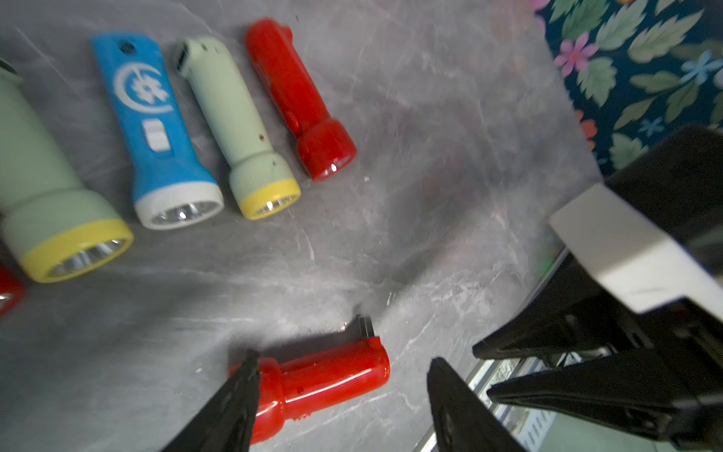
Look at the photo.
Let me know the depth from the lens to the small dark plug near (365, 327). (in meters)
0.228
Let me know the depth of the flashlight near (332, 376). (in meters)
0.182
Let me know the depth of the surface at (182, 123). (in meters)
0.165
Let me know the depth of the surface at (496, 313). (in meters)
0.304
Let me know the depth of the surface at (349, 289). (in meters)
0.231
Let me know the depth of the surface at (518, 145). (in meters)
0.369
